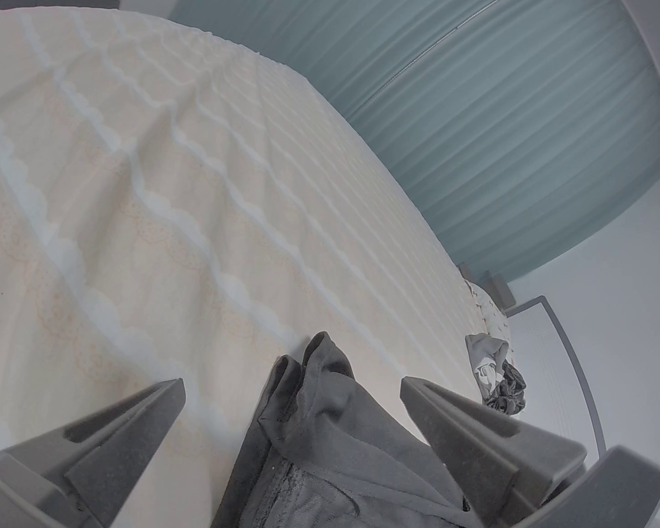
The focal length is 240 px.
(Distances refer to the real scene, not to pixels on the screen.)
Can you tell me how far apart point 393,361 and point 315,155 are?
37.4cm

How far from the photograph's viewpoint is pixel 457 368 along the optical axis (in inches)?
19.53

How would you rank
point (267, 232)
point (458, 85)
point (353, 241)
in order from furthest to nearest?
point (458, 85) > point (353, 241) > point (267, 232)

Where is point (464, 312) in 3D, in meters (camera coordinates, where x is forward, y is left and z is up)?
(0.881, -0.538, -0.189)

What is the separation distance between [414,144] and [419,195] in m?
0.34

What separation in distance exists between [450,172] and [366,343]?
1525mm

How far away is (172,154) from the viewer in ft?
0.53

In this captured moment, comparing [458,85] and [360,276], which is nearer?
[360,276]

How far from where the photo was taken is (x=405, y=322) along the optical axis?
36.3 centimetres

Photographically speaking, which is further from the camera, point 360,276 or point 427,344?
point 427,344

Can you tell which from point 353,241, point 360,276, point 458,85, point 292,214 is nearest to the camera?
point 292,214

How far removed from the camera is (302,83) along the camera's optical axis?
2.815 feet

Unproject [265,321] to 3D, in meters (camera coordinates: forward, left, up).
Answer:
(0.161, 0.045, -0.042)

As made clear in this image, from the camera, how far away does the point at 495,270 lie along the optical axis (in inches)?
68.61

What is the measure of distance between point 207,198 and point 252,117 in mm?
227

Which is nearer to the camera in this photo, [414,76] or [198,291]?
[198,291]

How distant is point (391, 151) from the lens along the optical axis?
4.635 feet

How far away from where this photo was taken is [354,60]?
3.715 ft

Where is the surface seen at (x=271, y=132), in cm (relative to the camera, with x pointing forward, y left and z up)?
(33.4, 8.7, 20.9)

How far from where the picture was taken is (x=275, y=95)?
0.47 m

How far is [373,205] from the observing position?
55.7cm

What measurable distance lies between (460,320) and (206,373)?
2.727 feet

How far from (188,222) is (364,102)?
151.0 centimetres
